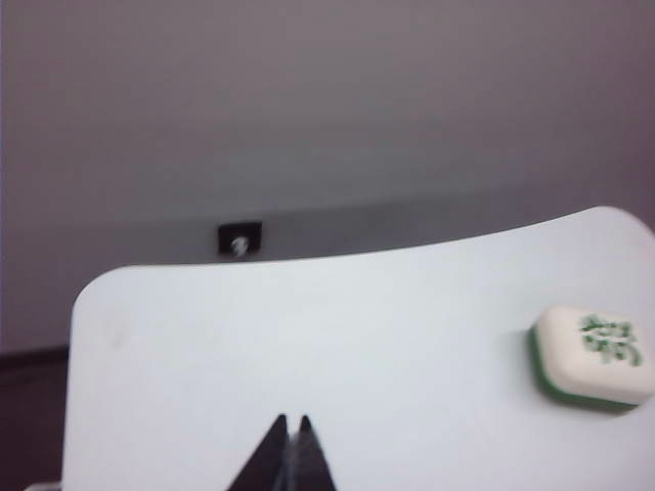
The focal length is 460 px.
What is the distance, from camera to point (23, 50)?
60.4 centimetres

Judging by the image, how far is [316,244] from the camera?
3.423 ft

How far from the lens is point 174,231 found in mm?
909

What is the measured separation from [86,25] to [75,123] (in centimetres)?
15.5

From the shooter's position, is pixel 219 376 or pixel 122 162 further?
pixel 122 162

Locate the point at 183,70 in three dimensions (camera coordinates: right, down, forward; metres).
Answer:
(-0.221, -0.256, 0.676)

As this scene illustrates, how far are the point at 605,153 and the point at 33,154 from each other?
1.121 meters

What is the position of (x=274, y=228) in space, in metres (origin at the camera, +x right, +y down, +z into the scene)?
(-0.129, -0.038, 0.971)

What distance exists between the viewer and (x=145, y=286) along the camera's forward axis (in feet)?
1.551

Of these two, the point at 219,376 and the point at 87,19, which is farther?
the point at 87,19

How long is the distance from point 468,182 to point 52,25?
2.580 feet

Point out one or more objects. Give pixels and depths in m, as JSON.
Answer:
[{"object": "small dark wall fitting", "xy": [241, 239], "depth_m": 0.958}]

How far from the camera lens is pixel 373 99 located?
792 mm

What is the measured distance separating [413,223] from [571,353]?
669 mm

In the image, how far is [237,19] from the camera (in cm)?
64.5

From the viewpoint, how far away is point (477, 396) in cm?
44.3

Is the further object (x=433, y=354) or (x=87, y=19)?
(x=87, y=19)

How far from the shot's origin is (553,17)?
765 millimetres
